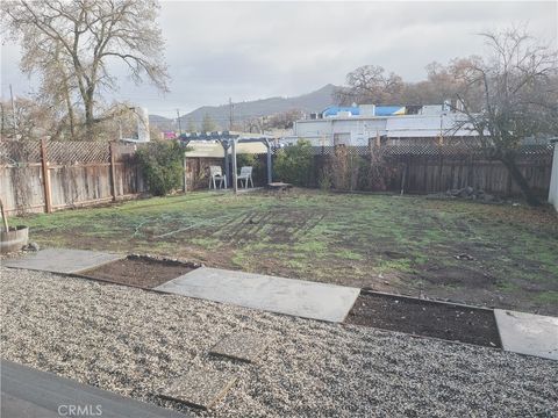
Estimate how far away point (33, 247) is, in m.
6.18
